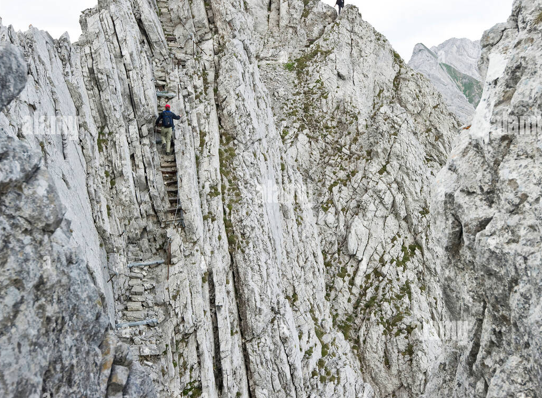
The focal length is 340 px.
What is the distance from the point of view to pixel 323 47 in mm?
43722

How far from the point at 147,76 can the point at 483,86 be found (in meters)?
22.0

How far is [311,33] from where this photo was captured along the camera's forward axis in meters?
45.5

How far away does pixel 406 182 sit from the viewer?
1443 inches

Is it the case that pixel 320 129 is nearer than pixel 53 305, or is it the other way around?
pixel 53 305

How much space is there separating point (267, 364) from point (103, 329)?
15.8 metres

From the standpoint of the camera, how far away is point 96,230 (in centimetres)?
1959

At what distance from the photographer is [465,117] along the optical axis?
63827mm

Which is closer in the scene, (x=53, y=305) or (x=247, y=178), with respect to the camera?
(x=53, y=305)

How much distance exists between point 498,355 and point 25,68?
1559 centimetres

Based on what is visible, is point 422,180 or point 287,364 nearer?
point 287,364

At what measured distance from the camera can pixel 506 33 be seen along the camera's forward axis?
36.9 ft

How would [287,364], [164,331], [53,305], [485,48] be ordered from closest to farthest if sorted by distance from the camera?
[53,305] < [485,48] < [164,331] < [287,364]

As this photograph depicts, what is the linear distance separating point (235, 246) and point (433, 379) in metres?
16.0

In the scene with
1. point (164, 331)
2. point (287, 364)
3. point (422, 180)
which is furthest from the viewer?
point (422, 180)

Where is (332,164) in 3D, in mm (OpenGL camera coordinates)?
(6972, 3814, -38678)

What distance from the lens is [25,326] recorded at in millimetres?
8524

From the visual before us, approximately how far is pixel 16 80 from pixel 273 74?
35294 millimetres

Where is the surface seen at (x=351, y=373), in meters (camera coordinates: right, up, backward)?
(6.92, -15.01, -28.59)

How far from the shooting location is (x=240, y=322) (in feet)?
79.8

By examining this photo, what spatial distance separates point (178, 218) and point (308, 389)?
16.1 m

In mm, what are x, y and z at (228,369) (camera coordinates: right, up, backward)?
(-2742, -10994, -21693)

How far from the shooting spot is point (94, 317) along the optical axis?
10380 millimetres
